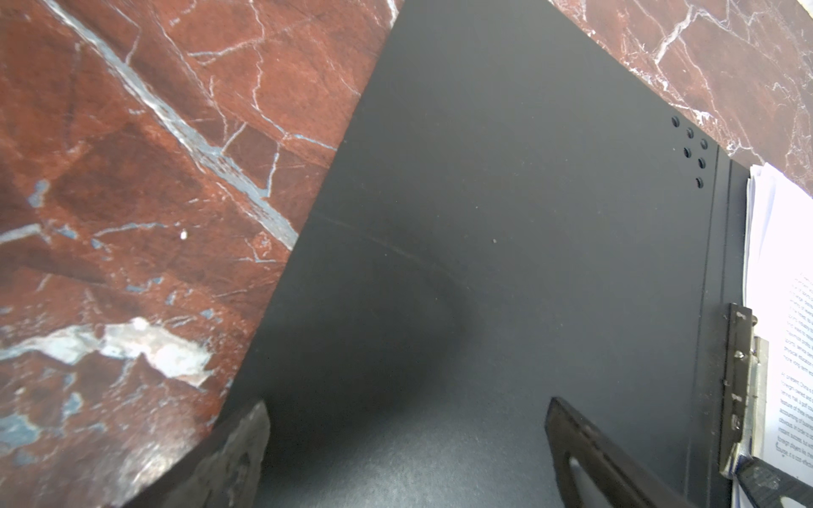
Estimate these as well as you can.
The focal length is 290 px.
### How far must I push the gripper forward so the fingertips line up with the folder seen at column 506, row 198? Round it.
about 8 centimeters

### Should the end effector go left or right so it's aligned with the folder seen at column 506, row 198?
right

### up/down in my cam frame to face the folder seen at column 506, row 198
up

